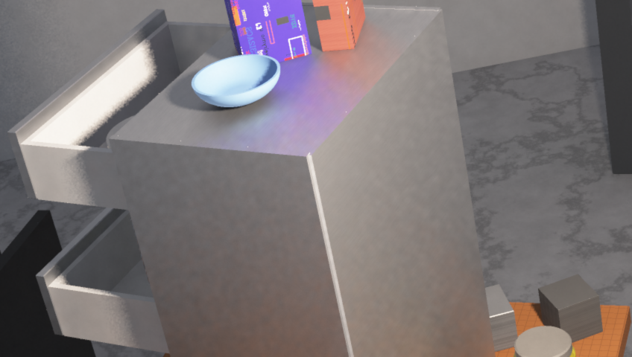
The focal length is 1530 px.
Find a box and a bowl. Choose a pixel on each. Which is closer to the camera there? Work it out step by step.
Box: at (501, 318), depth ≈ 197.4 cm
Bowl: at (236, 79), depth ≈ 166.3 cm
Comparison: 166.3 < 197.4
Closer: bowl
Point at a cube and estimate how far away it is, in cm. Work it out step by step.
Position in the image: (572, 307)
Edges: (560, 281), (581, 339)
Span in pixels = sqrt((581 - 560)^2 + (339 - 281)^2) = 62 px
True span ≈ 8.0 cm
Depth = focal length * true span / span in pixels = 1530 * 8.0 / 62 = 197.4 cm
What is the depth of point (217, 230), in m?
1.61
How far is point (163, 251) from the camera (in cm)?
166.2
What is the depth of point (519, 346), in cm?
183.3
